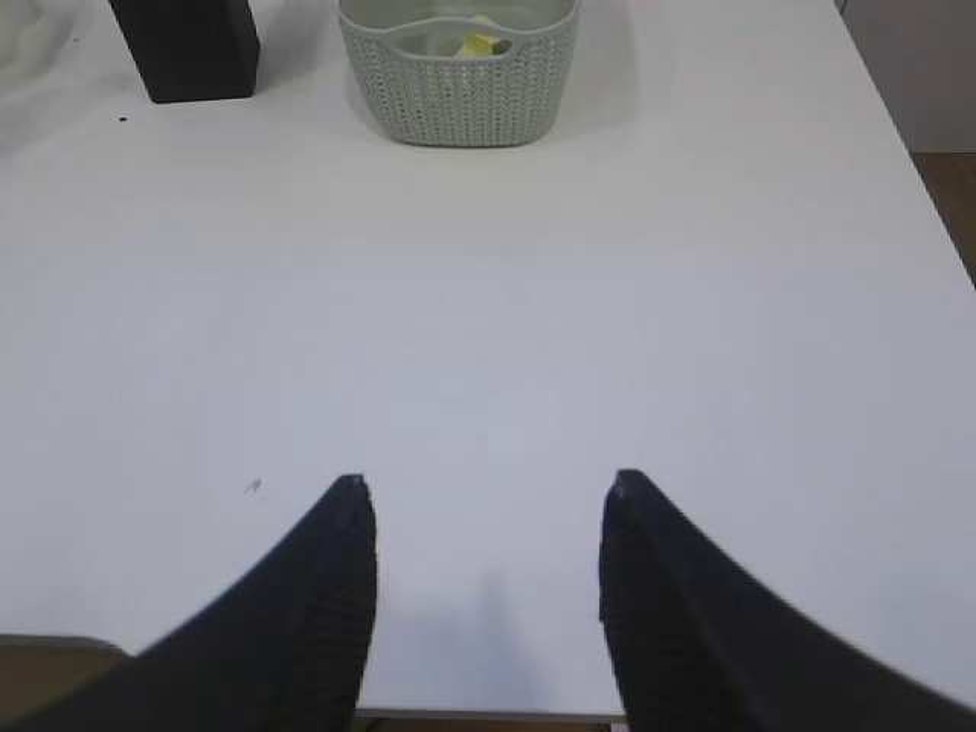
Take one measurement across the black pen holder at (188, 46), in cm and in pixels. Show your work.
Actual size ~ 8.9 cm
Edge pixels: (131, 52), (260, 52)
Size in pixels = 260 - 131 = 129 px
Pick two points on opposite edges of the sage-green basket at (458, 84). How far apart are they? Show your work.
Actual size ~ 13.7 cm
Edge pixels: (354, 74), (568, 74)
Size in pixels = 568 - 354 = 214 px
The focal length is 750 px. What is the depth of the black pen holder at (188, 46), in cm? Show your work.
Depth = focal length * actual size / size in pixels = 750 * 8.9 / 129 = 51.7 cm
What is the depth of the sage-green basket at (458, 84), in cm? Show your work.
Depth = focal length * actual size / size in pixels = 750 * 13.7 / 214 = 48.0 cm
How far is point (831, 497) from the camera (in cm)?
35.6
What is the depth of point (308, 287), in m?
0.442
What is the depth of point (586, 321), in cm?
42.3
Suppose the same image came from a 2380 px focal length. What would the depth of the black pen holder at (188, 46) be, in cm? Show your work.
Depth = focal length * actual size / size in pixels = 2380 * 8.9 / 129 = 164.2 cm
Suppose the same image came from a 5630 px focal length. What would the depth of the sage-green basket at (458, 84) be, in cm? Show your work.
Depth = focal length * actual size / size in pixels = 5630 * 13.7 / 214 = 360.4 cm
